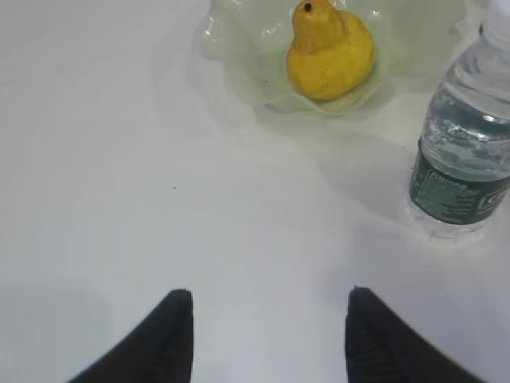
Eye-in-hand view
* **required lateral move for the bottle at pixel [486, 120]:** right
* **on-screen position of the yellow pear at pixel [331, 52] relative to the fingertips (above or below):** above
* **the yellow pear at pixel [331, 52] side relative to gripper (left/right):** right
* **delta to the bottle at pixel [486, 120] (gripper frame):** right by 11 cm, up by 3 cm, forward by 12 cm
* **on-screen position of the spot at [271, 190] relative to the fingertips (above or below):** above
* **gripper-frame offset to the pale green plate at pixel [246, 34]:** left by 2 cm, up by 7 cm, forward by 36 cm
